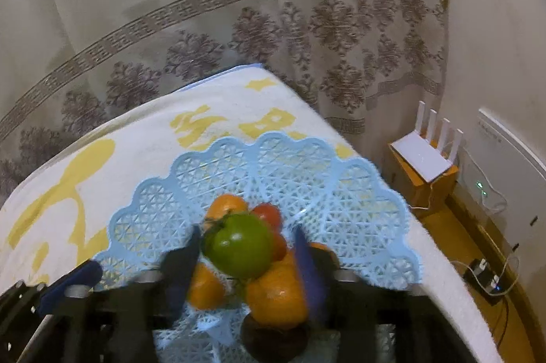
If the image were flipped top to bottom before planning, on which side, right or left, would the white router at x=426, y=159 appear?
1. right
2. left
-> 1
If you edit the photo so the green tomato at x=238, y=245 and the white router trade places, would the white router then be on the right or left of the green tomato at x=238, y=245?
1. left
2. right
-> 1
